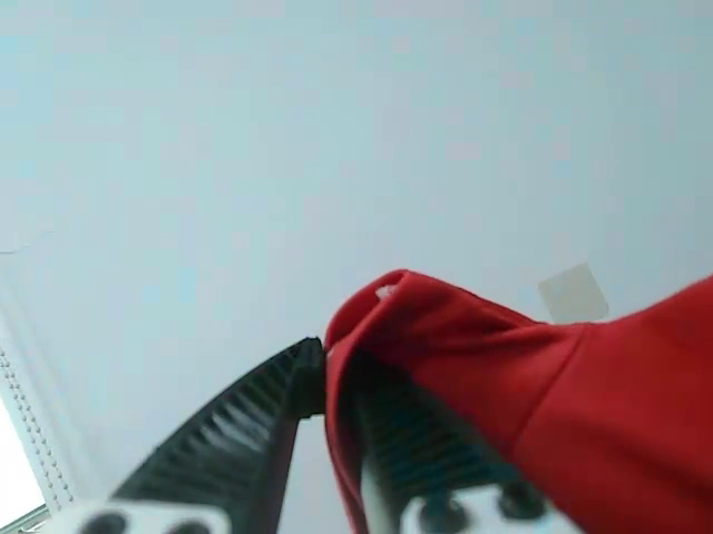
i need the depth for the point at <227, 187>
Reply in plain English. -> I'd say 658 millimeters.
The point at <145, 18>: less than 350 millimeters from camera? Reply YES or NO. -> NO
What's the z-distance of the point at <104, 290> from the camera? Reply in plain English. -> Around 663 millimeters.
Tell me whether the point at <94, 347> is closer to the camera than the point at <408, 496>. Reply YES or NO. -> NO
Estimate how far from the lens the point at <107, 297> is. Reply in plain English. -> 661 millimeters from the camera.
